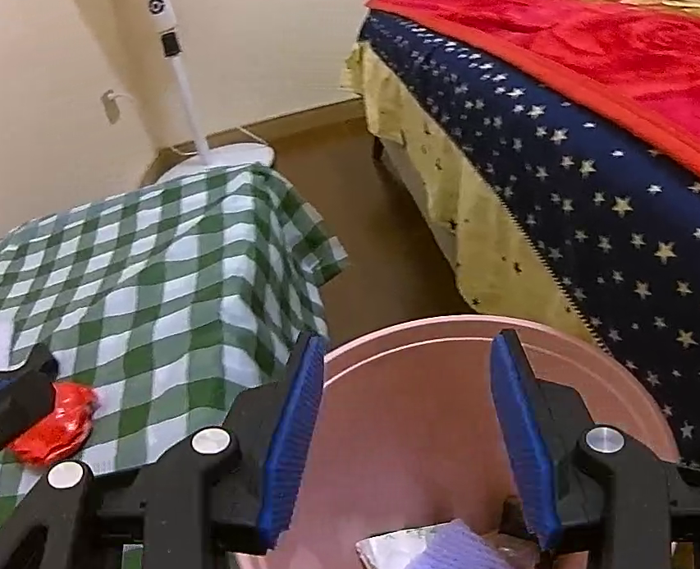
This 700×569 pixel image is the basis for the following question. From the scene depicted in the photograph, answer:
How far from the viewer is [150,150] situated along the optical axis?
1.53m

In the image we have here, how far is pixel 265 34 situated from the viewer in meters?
1.43

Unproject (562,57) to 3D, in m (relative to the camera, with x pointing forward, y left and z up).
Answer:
(0.348, -0.168, 0.180)

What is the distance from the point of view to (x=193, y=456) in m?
0.08

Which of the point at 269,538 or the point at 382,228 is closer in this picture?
the point at 269,538

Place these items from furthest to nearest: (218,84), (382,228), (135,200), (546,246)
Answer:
(218,84) → (382,228) → (135,200) → (546,246)

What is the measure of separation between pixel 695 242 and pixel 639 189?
1.94 inches

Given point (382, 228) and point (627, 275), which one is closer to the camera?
point (627, 275)

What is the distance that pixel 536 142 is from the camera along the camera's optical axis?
32.4 cm

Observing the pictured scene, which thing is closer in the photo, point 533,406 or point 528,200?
point 533,406

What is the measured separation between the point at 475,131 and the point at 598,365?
0.24 metres

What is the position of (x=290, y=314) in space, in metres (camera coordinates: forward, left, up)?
(0.495, 0.059, -0.029)

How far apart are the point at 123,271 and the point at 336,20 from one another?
50.18 inches

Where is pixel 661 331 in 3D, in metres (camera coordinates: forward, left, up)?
(0.228, -0.161, -0.029)

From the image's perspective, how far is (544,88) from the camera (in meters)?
0.34

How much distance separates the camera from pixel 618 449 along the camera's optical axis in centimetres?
7.0

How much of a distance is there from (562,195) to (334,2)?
4.560ft

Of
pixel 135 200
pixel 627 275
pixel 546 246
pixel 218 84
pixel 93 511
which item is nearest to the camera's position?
pixel 93 511

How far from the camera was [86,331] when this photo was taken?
40.4cm

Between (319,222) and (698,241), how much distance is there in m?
0.49

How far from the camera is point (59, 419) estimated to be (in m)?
0.30

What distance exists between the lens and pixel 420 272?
961 millimetres

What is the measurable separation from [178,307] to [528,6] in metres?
0.53
